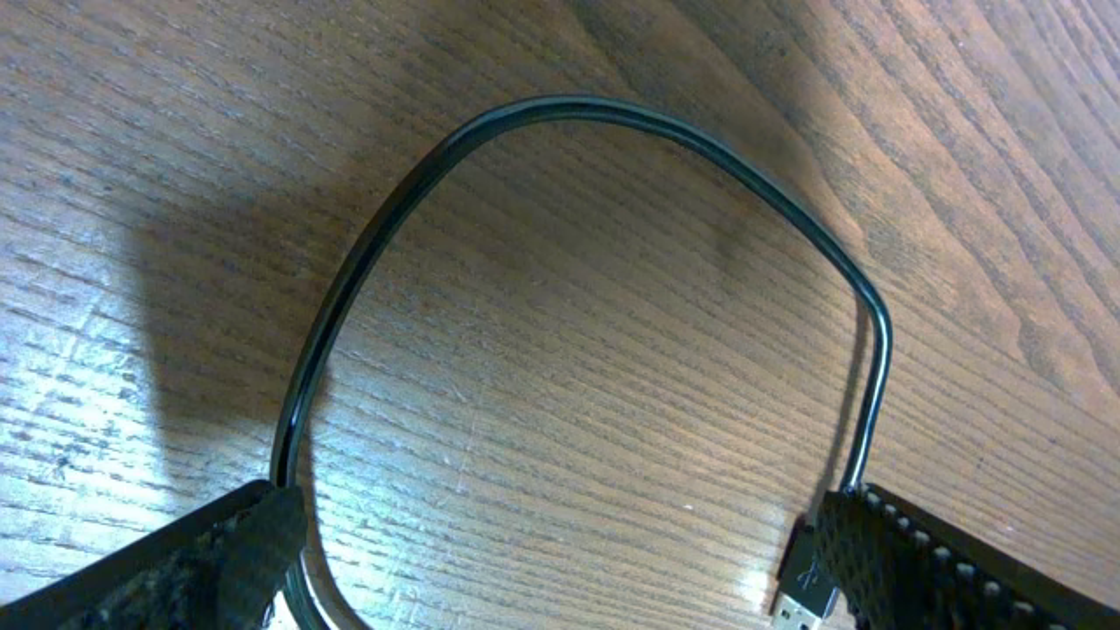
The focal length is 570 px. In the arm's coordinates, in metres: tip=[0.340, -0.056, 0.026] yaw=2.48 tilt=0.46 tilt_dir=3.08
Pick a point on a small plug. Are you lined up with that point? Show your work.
Small plug: pixel (807, 588)
Spot straight below the gripper: (499, 435)
Error right in the image ≈ 0.089 m
Error up in the image ≈ -0.059 m
Image right, in the arm's axes = (cos(yaw), sin(yaw)) = (cos(2.48), sin(2.48)) = (-0.789, 0.614)
Image up, in the arm's axes = (-sin(yaw), cos(yaw)) = (-0.614, -0.789)
Move = error right * image right + error up * image up = 0.089 * (-0.789, 0.614) + (-0.059) * (-0.614, -0.789) = (-0.034, 0.101) m
Target = tip + move = (0.340, -0.056) + (-0.034, 0.101) = (0.306, 0.045) m
Distance to move = sqrt((-0.034)^2 + 0.101^2) = 0.107 m
Lined up (within 0.02 m)? 0.107 >= 0.02, so no
